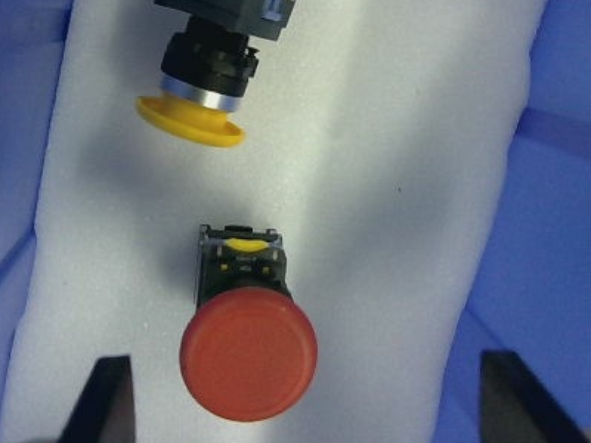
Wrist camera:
What left-right shift would put the TCP in line with the red button? Answer in cm. Just the number. Count right as positive.
Answer: -1.3
Robot, how far forward along the gripper's axis is the red button from your fingertips? Answer in cm. Just the number.
Answer: 2.7
